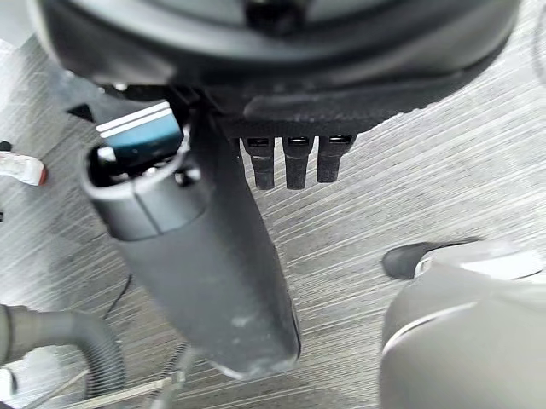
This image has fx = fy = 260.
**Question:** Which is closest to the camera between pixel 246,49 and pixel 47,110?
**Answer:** pixel 246,49

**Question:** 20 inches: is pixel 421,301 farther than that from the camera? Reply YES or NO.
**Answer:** NO

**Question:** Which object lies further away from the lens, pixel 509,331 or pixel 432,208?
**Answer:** pixel 432,208

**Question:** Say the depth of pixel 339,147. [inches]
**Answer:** 5.2 inches

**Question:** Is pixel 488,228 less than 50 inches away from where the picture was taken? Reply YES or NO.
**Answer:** YES

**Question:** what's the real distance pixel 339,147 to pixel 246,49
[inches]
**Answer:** 3.8 inches

